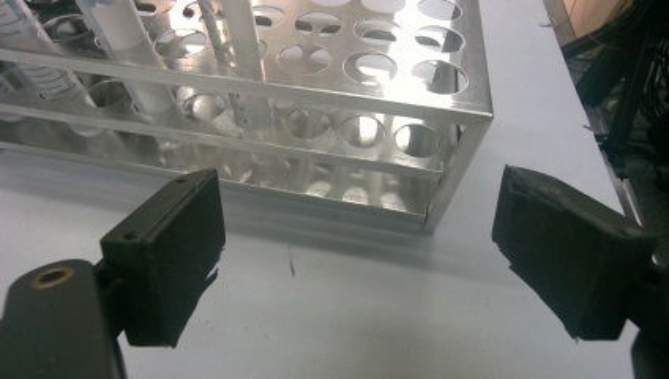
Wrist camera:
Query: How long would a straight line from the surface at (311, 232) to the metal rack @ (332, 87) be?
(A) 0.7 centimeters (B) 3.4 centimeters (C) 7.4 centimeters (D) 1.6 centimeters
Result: (C) 7.4 centimeters
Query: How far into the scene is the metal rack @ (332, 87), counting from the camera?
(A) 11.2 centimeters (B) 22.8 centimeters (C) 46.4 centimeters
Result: (A) 11.2 centimeters
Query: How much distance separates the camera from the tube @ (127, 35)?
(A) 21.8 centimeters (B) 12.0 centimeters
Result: (B) 12.0 centimeters
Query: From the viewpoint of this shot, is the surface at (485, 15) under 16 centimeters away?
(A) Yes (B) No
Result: (B) No
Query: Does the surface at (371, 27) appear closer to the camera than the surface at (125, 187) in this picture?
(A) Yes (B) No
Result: (A) Yes
